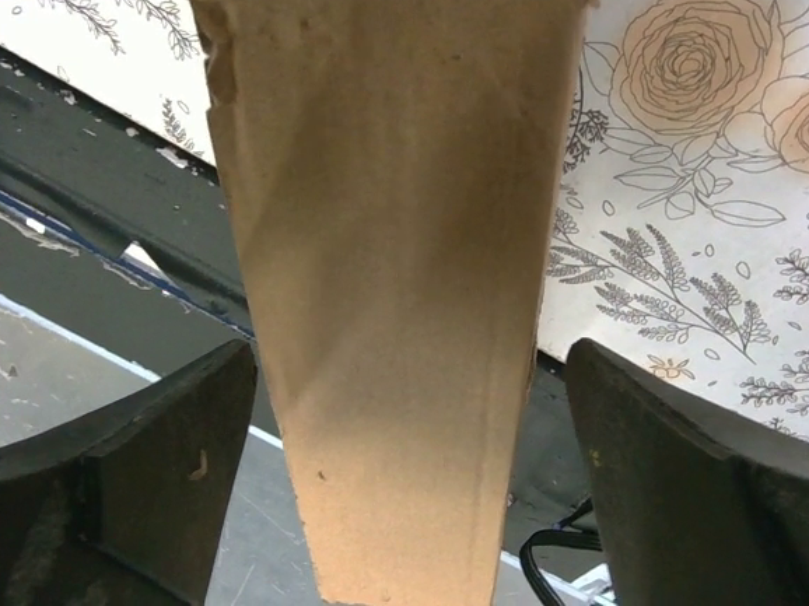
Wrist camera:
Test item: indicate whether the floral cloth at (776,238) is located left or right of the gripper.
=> right
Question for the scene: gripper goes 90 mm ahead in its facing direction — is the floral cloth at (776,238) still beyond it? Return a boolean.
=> false
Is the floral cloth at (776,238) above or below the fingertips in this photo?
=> above
